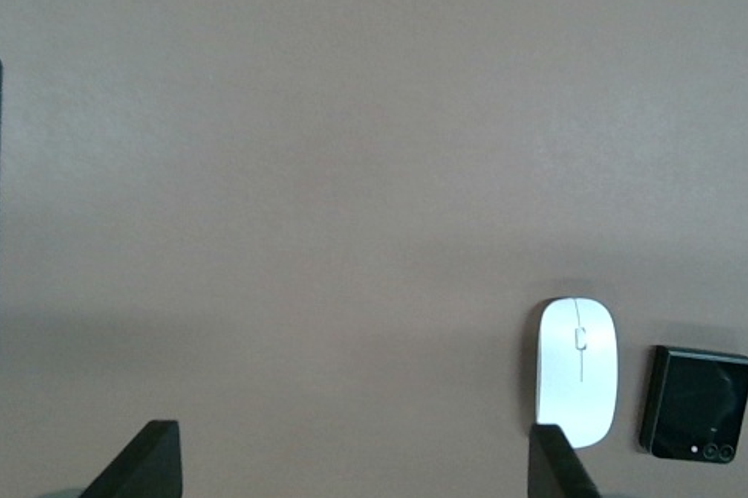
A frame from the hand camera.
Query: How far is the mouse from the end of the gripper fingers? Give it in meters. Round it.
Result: It measures 0.29 m.
